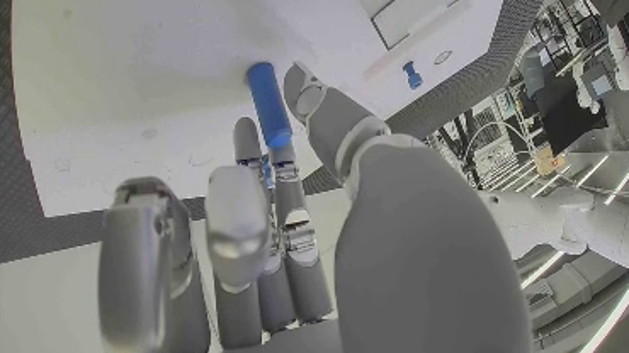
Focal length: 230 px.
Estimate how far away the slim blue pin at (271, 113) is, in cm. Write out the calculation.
Real span ≈ 4.6 cm
Edge pixels: (256, 63), (282, 149)
Apparent span = √((282 - 256)² + (149 - 63)²) = 90 px
Distance from the camera = focal length × real span / apparent span = 230 × 4.6 / 90 = 11.8 cm
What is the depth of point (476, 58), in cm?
28.6
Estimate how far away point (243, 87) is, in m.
0.14
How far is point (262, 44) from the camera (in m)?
0.12
